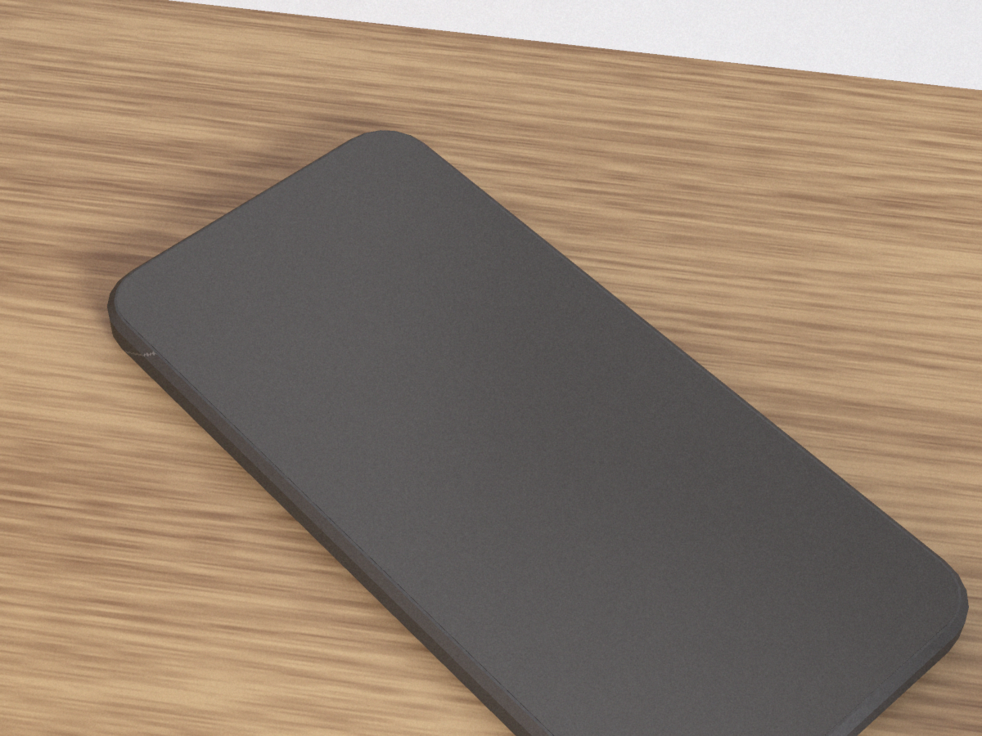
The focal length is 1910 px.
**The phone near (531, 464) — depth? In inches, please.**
13.3 inches

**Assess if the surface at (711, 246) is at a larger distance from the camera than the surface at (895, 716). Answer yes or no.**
Yes

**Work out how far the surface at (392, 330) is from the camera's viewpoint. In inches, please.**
14.0 inches

